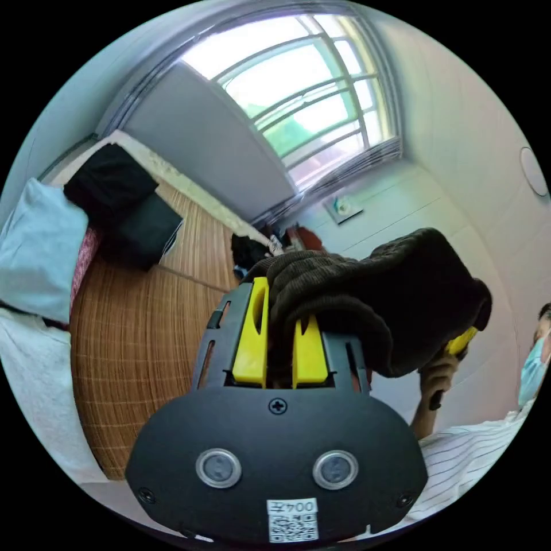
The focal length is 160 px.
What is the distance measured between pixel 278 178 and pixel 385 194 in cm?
183.8

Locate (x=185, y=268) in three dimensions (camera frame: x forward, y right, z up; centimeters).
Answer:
(83.3, -53.4, 6.9)

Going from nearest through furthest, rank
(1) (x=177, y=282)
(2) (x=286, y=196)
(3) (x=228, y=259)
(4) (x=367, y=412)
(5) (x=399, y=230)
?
(4) (x=367, y=412) → (1) (x=177, y=282) → (3) (x=228, y=259) → (5) (x=399, y=230) → (2) (x=286, y=196)

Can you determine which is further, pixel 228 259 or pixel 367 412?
pixel 228 259

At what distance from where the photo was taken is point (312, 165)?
230.1 centimetres

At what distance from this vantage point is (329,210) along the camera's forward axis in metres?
2.599

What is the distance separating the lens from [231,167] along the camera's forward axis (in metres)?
1.847

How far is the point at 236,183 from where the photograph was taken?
209.6cm

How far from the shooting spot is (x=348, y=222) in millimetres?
2353

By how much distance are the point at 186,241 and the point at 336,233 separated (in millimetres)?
2193

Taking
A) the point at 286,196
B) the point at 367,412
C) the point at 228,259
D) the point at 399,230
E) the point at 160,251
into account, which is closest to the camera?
the point at 367,412

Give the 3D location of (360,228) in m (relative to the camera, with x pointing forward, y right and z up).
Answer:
(2.217, 1.258, 0.800)

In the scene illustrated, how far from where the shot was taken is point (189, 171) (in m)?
1.637

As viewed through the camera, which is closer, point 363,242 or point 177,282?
point 177,282

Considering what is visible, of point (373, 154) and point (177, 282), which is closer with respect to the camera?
point (177, 282)

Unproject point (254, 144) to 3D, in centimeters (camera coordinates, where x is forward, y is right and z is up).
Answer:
(165.8, -32.0, 178.4)

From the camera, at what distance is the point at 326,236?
2507 millimetres

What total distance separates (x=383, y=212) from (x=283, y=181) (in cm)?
168.1

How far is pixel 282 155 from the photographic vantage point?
2037 mm

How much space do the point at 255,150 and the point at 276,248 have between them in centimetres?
145.5

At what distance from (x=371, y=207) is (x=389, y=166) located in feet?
4.075

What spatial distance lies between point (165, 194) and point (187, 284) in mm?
682

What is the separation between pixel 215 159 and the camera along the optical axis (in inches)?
64.82
